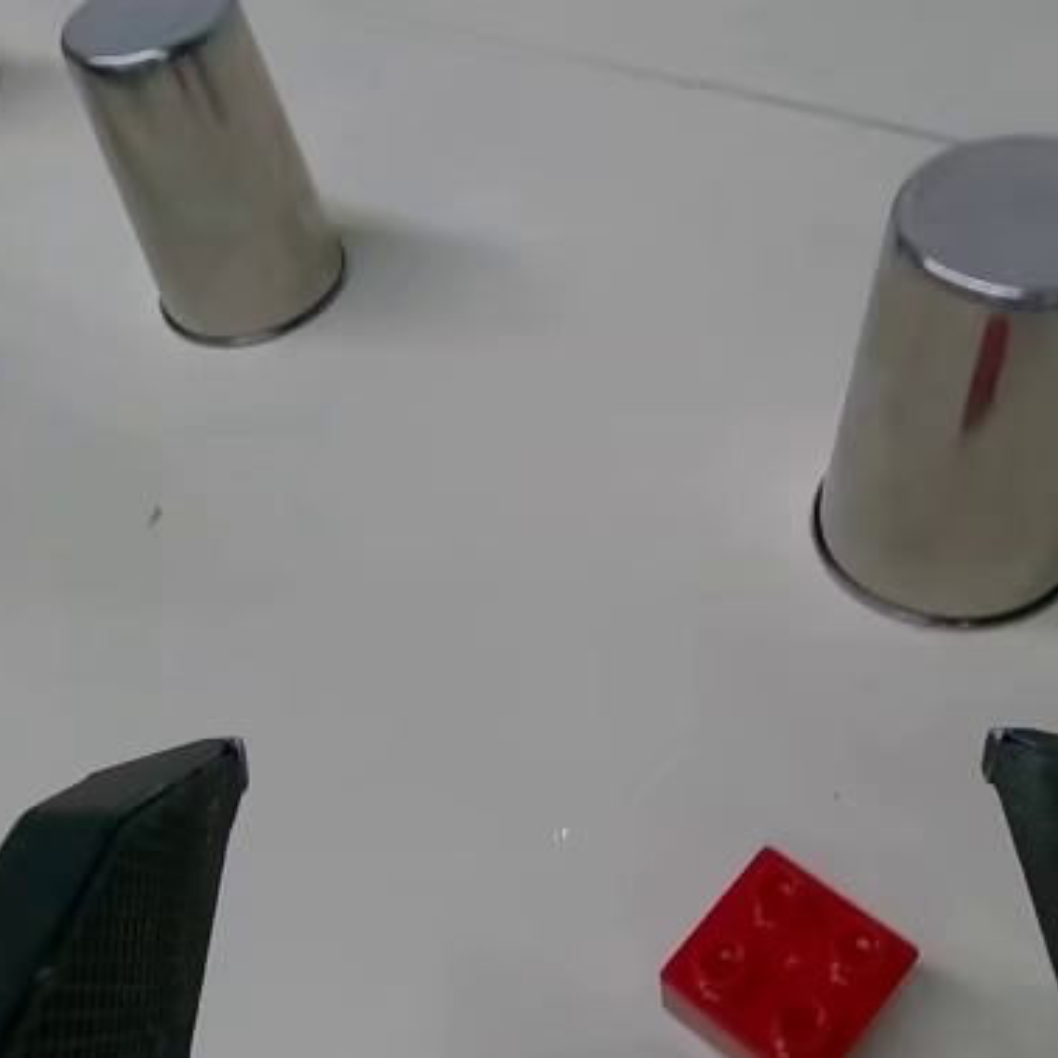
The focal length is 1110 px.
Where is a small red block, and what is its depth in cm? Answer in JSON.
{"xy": [793, 975], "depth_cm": 17.6}
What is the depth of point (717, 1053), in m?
0.186
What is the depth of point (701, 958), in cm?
17.9
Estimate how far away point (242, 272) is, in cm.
30.8
